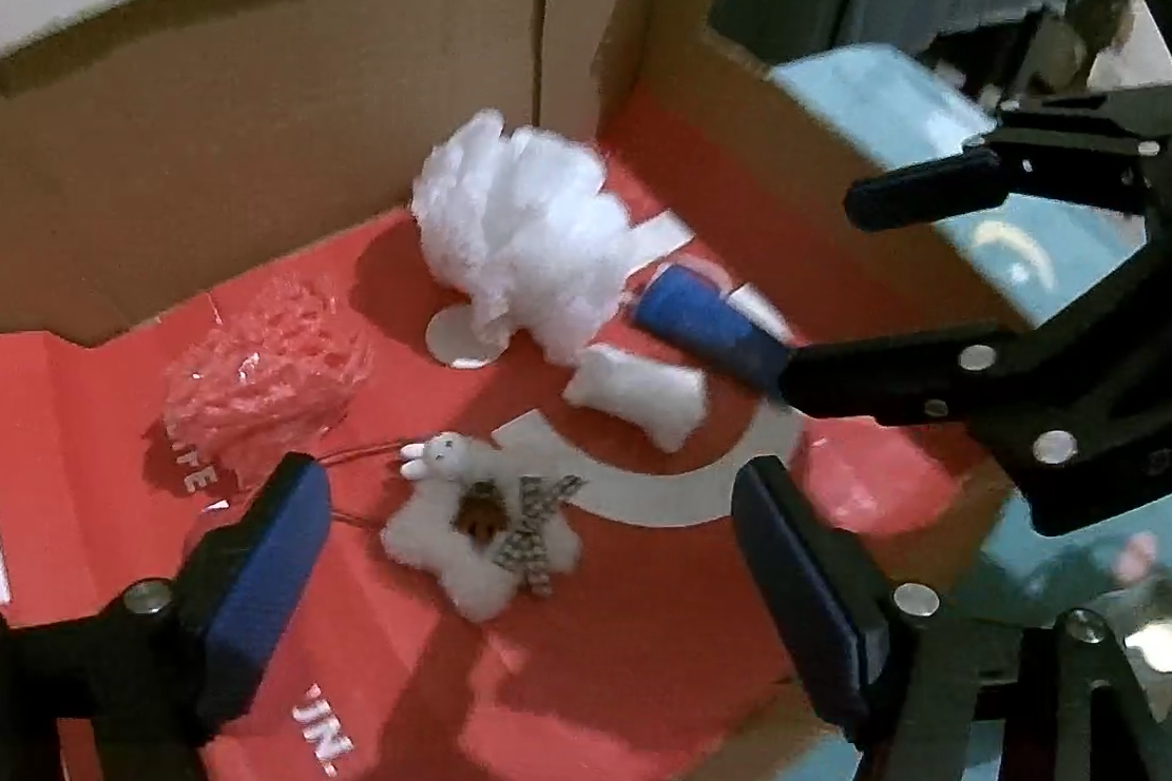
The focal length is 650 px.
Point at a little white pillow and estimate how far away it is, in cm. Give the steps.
Location: (639, 392)
Edge pixels: (580, 360), (703, 422)
Size in pixels = √((703 - 580)² + (422 - 360)²) = 138 px
True size ≈ 4.9 cm
Distance = focal length · true size / size in pixels = 650 · 4.9 / 138 = 23.1 cm
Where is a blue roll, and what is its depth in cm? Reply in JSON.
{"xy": [703, 324], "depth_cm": 25.3}
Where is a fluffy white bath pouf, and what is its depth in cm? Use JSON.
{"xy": [523, 245], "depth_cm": 21.3}
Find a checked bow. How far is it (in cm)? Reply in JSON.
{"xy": [530, 532], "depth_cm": 19.2}
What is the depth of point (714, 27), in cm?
85.9
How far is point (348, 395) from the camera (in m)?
0.20
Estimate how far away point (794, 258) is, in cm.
27.7
